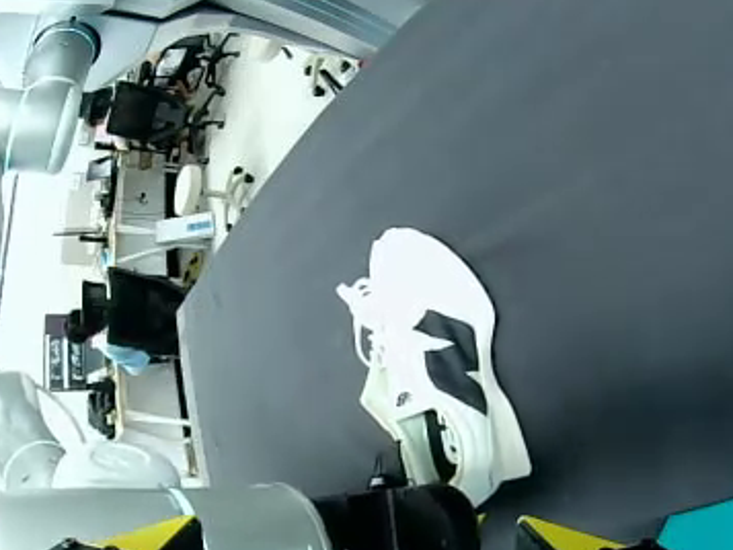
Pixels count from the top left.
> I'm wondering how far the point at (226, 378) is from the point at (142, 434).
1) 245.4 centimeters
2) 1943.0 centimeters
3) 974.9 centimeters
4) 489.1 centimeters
1) 245.4 centimeters
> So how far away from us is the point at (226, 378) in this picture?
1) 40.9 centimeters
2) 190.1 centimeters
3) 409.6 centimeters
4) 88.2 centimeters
4) 88.2 centimeters
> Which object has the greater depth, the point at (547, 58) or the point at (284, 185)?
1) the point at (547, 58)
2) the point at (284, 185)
2) the point at (284, 185)
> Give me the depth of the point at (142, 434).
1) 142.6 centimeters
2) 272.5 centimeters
2) 272.5 centimeters
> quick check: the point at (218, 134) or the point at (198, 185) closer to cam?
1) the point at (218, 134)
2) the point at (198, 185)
2) the point at (198, 185)
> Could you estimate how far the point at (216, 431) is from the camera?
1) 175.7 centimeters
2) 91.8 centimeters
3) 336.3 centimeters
2) 91.8 centimeters
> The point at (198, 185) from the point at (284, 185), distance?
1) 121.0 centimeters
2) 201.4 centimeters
2) 201.4 centimeters
